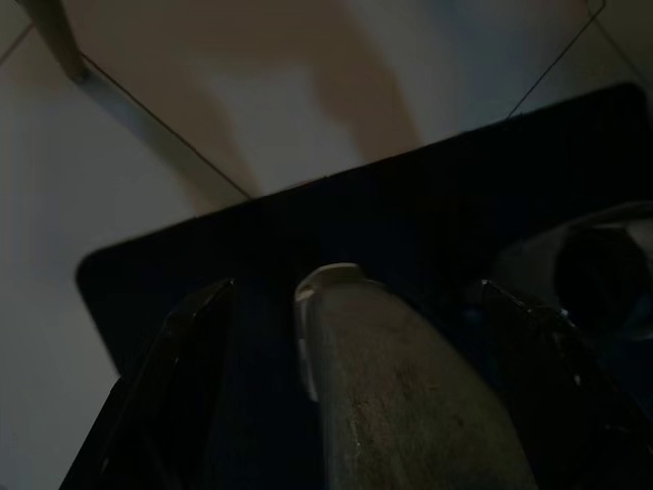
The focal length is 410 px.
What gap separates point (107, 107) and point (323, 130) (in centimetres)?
31.3

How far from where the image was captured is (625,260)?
13.16 inches

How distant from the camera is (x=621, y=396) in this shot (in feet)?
0.23

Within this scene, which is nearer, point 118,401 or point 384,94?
point 118,401

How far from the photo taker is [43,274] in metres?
0.58

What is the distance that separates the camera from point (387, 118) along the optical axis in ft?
2.09

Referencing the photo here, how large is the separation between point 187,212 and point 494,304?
55.8cm

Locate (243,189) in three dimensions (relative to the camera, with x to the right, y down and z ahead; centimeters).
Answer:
(-12.5, -8.6, 61.2)

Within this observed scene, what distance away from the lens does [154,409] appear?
6.6 centimetres

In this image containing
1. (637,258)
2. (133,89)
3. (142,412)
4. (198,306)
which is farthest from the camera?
(133,89)

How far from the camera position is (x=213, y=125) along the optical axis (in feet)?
1.96

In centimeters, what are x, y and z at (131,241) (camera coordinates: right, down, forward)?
(-28.3, -0.7, 58.6)

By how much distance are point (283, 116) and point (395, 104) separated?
6.95 inches

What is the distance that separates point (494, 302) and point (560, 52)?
0.76 meters

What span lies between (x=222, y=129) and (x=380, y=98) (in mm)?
245

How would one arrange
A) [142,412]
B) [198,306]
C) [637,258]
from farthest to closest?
1. [637,258]
2. [198,306]
3. [142,412]

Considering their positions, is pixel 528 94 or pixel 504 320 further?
pixel 528 94

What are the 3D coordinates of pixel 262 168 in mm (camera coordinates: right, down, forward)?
(-97, -118, 619)

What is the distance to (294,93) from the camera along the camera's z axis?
0.62 metres

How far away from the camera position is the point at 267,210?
61.2 centimetres

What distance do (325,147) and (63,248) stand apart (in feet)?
1.35

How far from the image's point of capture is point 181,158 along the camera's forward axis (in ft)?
1.95
